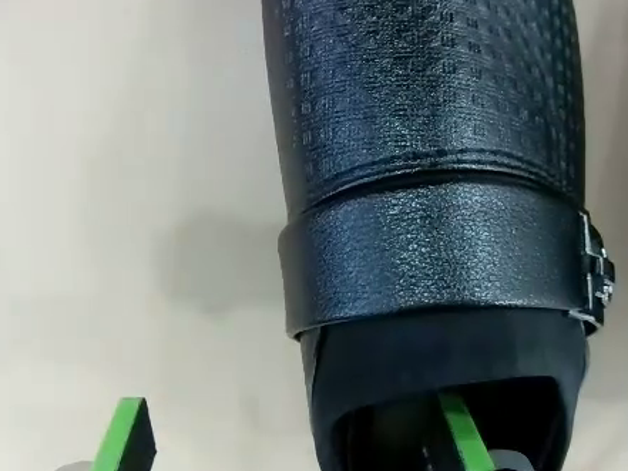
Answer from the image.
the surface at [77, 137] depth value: 16.8 cm
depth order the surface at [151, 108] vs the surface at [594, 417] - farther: the surface at [594, 417]
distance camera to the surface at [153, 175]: 17.4 cm
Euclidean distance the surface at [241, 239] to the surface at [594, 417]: 19.2 cm
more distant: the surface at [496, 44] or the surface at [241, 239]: the surface at [241, 239]
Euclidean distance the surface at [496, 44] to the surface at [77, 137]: 14.0 cm
